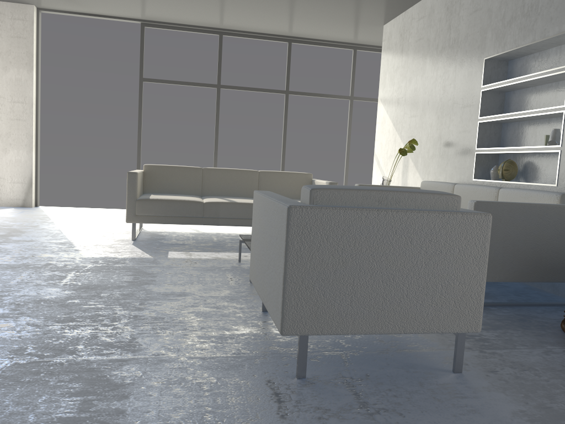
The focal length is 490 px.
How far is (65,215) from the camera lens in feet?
18.7

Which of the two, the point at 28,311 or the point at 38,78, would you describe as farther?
the point at 38,78

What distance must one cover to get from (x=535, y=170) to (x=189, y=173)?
10.0 ft

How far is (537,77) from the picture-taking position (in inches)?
132

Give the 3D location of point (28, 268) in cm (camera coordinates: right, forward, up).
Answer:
(-157, 303, -35)

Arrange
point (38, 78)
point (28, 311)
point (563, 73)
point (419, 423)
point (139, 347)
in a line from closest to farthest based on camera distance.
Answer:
point (419, 423)
point (139, 347)
point (28, 311)
point (563, 73)
point (38, 78)

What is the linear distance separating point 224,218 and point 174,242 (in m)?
0.49

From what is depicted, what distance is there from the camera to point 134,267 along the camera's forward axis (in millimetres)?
3209

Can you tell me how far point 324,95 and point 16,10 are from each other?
13.3ft

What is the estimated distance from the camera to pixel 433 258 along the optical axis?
1707 mm

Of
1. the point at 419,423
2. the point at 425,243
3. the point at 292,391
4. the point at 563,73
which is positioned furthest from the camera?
the point at 563,73

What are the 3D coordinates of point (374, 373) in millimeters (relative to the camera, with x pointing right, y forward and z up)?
(329, 1751, -578)

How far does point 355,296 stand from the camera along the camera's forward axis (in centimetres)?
166

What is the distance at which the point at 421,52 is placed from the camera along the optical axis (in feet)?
16.5

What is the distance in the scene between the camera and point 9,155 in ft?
20.1

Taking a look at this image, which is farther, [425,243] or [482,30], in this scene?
[482,30]

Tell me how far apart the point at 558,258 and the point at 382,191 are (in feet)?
5.27

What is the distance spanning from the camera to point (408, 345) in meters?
2.06

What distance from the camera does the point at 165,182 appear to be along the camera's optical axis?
4801 mm

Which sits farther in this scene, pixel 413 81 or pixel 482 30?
pixel 413 81

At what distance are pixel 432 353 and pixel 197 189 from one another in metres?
3.33

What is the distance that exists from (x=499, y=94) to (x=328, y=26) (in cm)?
286

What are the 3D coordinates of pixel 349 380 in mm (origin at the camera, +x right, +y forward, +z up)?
(231, 1685, -578)
